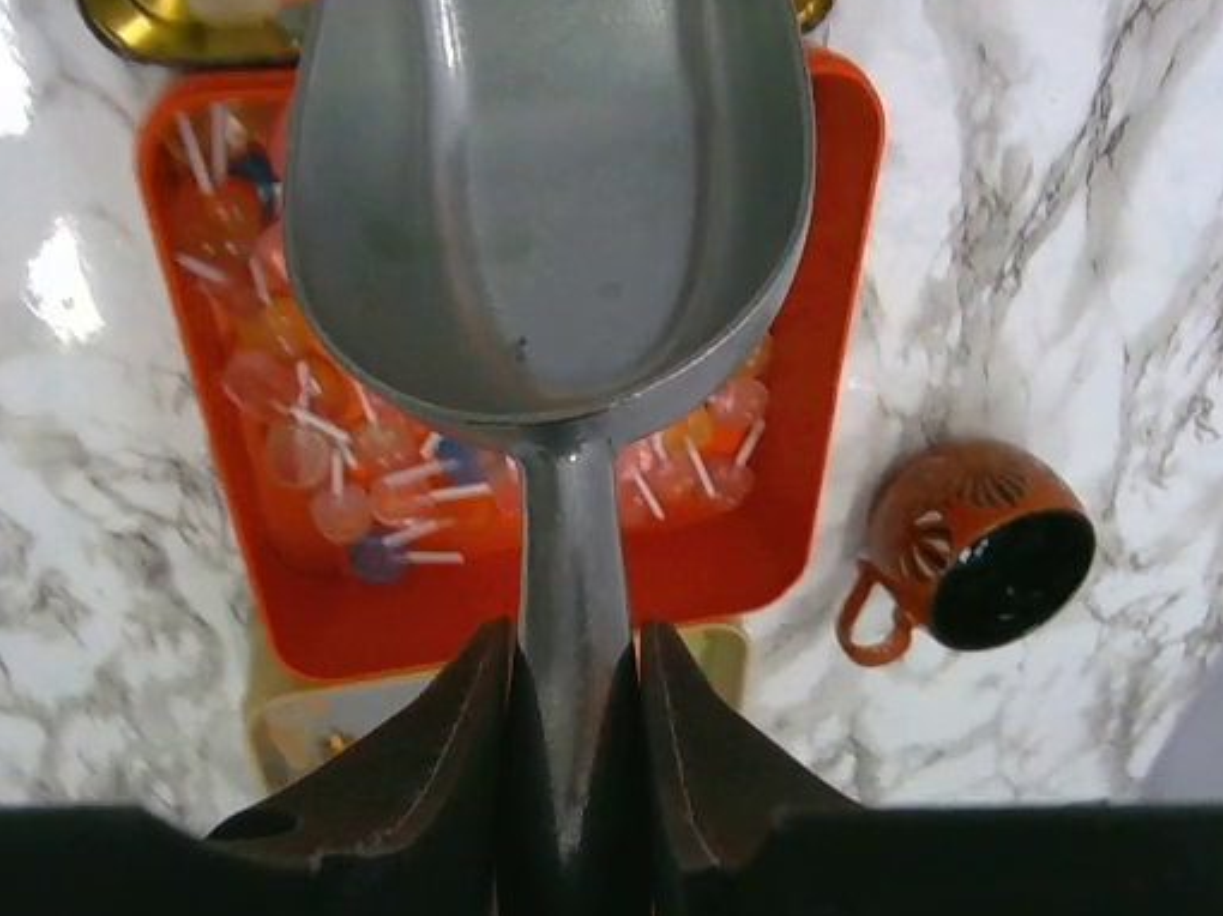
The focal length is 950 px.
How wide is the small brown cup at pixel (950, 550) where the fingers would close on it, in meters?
Probably around 0.090 m.

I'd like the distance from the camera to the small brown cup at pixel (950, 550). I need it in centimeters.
About 35.0 cm.

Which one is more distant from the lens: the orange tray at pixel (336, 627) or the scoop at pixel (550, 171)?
The orange tray is the more distant one.

